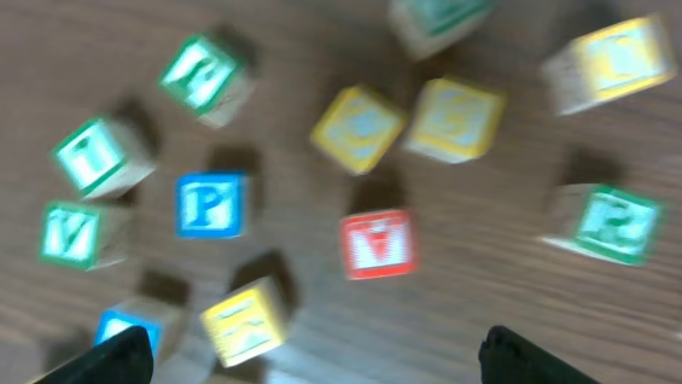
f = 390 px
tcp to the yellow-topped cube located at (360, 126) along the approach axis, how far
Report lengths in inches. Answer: 4 inches ahead.
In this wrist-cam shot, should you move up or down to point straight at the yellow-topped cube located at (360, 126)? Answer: Up.
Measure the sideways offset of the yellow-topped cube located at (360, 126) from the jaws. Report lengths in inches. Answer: It comes to 1 inch right.
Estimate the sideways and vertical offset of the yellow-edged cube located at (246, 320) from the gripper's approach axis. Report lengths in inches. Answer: Move the gripper 1 inch to the left and 2 inches down.
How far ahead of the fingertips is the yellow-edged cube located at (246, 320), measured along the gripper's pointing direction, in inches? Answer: 3 inches from the fingertips.
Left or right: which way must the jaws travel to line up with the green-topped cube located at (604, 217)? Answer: Right, judging by the image.
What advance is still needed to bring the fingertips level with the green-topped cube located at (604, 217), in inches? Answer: Roughly 3 inches.
